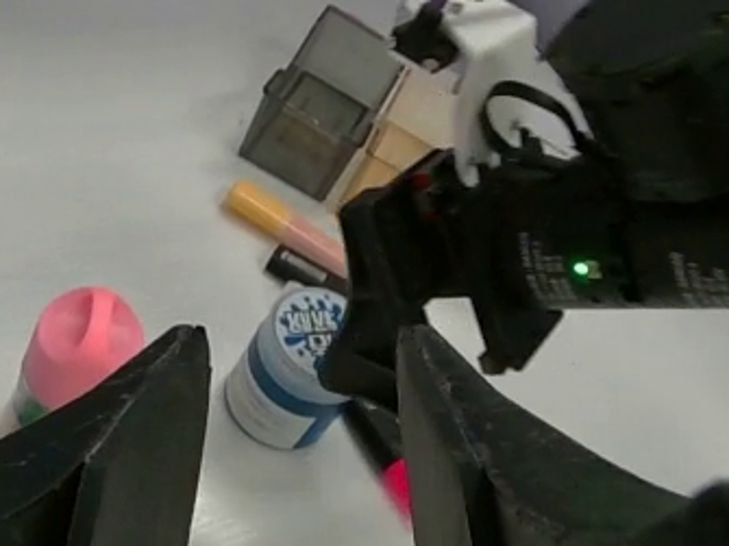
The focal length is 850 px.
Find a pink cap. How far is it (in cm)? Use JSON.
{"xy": [88, 333], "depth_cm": 31.3}
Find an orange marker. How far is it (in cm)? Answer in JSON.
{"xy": [246, 201], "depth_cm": 57.1}
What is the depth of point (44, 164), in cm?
53.6
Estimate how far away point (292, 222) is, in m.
0.576
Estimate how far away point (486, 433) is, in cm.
9.3
